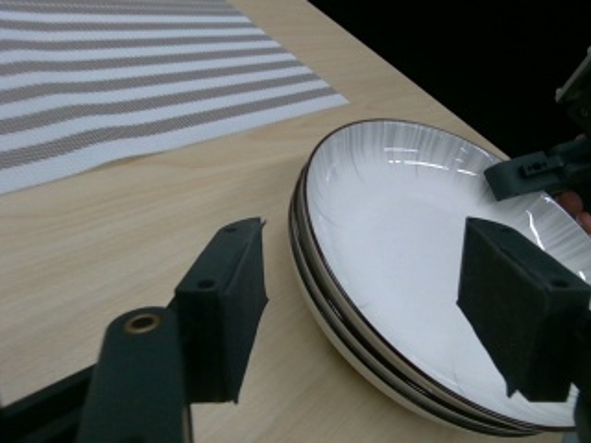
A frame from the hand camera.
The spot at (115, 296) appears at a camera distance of 0.173 m.
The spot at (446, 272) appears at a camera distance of 0.240 m.
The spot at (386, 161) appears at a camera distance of 0.261 m.
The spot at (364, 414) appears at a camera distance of 0.172 m.
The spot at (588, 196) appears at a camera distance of 0.250 m.
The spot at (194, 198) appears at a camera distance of 0.223 m.
